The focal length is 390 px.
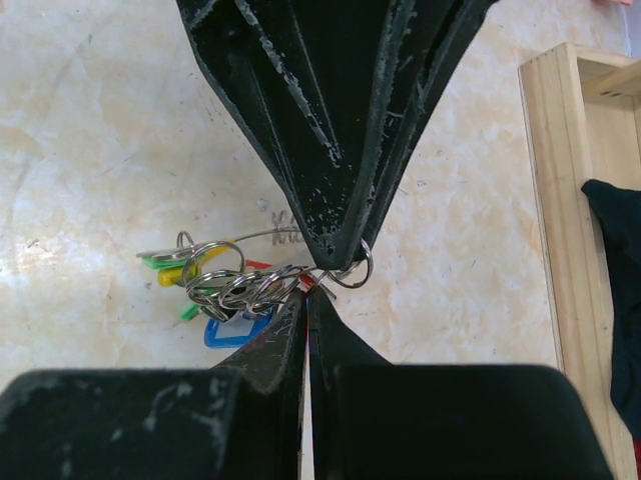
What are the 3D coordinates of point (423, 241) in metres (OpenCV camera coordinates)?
(0.087, -0.001, 0.334)

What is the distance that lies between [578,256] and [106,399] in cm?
43.4

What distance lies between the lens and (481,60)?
38.9 centimetres

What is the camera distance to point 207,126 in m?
0.259

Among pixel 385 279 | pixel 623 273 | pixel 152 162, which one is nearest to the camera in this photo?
pixel 152 162

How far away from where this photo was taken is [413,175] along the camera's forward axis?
13.20 inches

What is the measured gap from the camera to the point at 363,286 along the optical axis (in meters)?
0.302

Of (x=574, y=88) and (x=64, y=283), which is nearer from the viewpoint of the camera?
(x=64, y=283)

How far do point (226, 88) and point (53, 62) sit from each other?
179mm

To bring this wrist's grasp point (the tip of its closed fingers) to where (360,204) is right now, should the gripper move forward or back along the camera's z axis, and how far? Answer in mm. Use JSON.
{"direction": "back", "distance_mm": 44}

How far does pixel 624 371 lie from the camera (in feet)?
1.167

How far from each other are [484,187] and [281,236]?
215 millimetres

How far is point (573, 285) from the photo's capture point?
1.254 feet

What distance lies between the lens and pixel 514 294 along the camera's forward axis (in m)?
0.382

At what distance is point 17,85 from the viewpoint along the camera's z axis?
21.3 cm

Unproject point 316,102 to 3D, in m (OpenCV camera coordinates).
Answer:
(-0.001, -0.035, 0.098)

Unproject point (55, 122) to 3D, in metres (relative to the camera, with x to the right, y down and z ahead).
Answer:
(-0.150, -0.068, 0.219)

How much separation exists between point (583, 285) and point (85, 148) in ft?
1.401

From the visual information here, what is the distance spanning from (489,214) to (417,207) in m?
0.089

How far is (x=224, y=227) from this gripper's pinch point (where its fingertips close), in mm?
128

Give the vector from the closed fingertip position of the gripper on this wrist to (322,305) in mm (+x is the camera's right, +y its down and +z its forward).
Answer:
(4, -1, -28)

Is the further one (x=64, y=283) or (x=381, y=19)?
(x=64, y=283)

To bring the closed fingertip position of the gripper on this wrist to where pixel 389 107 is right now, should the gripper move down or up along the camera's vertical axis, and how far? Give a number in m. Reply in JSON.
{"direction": "up", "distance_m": 0.051}

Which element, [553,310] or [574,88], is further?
[553,310]

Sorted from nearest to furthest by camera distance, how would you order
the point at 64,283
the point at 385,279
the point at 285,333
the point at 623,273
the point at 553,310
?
the point at 285,333, the point at 64,283, the point at 385,279, the point at 623,273, the point at 553,310

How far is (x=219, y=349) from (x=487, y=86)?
35.2 cm

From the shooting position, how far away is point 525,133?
0.411m
